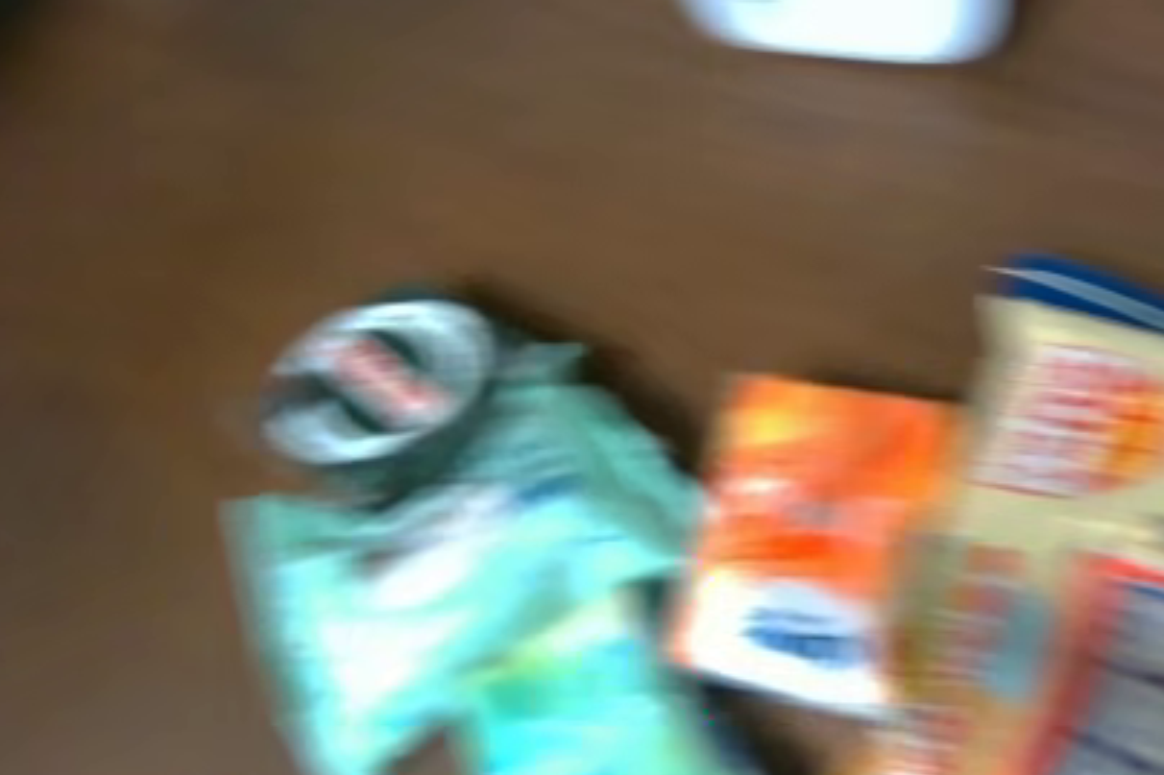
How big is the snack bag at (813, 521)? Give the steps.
Real span ≈ 7.2 cm
Opposite edges: (774, 692), (844, 389)
Span in pixels = √((844 - 774)² + (692 - 389)²) = 311 px
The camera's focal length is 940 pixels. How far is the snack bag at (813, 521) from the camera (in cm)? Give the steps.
Depth = focal length × real span / span in pixels = 940 × 7.2 / 311 = 21.8 cm
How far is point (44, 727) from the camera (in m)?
0.288
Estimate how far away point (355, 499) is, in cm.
23.7
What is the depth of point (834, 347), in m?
0.259
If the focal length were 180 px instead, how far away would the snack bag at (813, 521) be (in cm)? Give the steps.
Depth = focal length × real span / span in pixels = 180 × 7.2 / 311 = 4.2 cm
